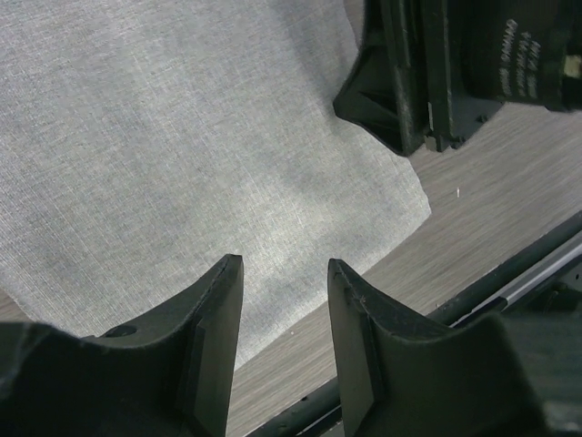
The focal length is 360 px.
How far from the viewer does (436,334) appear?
2.73 inches

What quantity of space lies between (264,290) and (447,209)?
18.4 centimetres

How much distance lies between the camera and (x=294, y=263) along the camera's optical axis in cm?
25.4

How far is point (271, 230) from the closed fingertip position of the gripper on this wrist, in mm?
96

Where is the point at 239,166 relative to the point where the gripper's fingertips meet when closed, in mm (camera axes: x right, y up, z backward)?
(-30, 53, -79)

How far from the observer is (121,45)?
0.19 metres

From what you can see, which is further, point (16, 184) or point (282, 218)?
point (282, 218)

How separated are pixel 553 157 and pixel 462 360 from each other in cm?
43.0

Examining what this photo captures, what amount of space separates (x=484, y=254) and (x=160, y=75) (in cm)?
32.4

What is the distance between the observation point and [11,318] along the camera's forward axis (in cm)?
19.0

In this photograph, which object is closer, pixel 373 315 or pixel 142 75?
pixel 373 315

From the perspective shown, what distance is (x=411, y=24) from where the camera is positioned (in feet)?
0.49

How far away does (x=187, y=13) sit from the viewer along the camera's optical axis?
0.20m

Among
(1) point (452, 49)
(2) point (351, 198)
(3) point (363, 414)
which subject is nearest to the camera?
(3) point (363, 414)

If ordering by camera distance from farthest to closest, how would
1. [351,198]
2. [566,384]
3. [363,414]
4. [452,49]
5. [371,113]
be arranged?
[351,198], [371,113], [452,49], [363,414], [566,384]

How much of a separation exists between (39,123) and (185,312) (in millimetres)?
158

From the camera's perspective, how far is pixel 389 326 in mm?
74

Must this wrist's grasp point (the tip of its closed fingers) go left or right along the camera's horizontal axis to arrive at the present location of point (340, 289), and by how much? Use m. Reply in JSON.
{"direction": "right", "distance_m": 0.018}

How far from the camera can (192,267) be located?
225 mm

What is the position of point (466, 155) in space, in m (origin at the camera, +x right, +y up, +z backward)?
(0.158, 0.059, -0.320)

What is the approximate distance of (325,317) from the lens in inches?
11.00

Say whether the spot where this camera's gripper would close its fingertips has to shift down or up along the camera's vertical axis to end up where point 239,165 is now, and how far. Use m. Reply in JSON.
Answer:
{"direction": "up", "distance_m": 0.053}

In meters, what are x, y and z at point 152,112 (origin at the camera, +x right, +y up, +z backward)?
(-0.080, 0.062, -0.203)

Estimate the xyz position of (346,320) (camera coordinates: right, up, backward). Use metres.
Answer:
(0.015, -0.027, -0.097)

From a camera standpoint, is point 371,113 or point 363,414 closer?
point 363,414

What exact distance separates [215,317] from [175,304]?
1.1cm

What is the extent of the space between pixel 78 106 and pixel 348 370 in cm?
18.7
